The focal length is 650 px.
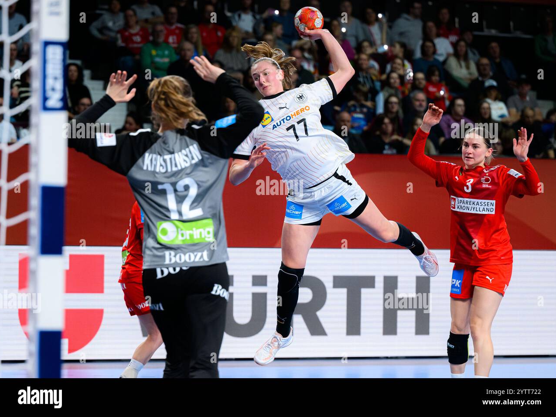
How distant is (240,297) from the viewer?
7192 mm

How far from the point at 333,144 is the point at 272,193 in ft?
6.08

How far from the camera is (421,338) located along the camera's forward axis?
7434mm

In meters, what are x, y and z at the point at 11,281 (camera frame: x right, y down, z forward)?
(-2.77, 0.75, 6.73)

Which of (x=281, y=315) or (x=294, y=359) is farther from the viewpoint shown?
(x=294, y=359)

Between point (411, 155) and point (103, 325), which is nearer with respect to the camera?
point (411, 155)

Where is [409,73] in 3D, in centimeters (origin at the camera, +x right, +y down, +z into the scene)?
(154, -157, 754)

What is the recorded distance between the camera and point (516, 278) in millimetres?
7630

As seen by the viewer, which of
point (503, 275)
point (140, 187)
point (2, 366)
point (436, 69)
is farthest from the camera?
point (436, 69)

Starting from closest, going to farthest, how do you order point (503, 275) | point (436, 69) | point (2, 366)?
point (503, 275)
point (2, 366)
point (436, 69)

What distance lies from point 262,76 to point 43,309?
300 centimetres

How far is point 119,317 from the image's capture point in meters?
6.94

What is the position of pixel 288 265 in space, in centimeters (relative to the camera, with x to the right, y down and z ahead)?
(9, 49, 552)

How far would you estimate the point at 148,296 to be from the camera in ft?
12.5

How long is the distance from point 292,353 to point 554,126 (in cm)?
509

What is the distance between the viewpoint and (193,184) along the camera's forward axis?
3775 mm

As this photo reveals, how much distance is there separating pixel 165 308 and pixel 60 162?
112 centimetres

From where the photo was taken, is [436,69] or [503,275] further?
[436,69]

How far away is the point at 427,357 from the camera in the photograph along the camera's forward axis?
7.46 m

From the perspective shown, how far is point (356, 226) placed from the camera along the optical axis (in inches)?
292

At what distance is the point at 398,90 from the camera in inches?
373

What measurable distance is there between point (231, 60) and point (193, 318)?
637 centimetres

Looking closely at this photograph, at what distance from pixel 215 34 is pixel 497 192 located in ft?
19.6
